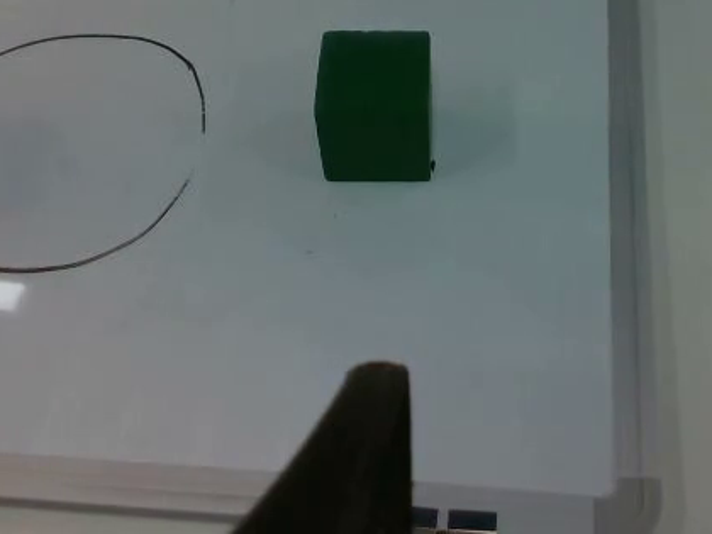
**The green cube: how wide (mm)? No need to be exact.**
48 mm

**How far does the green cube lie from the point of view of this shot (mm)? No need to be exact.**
431 mm

